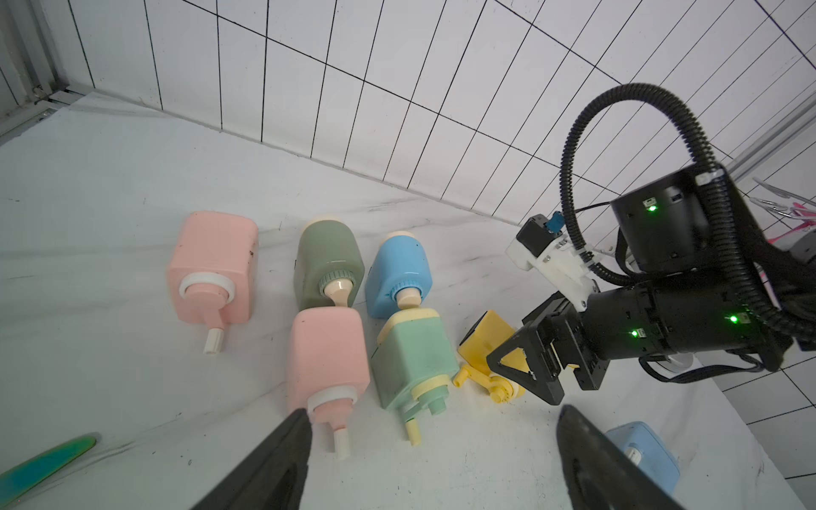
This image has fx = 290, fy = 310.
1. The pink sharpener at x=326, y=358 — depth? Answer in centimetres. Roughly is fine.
Depth: 21 cm.
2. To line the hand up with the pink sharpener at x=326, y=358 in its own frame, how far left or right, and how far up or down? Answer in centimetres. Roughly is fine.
It's 7 cm to the left and 7 cm down in the gripper's frame.
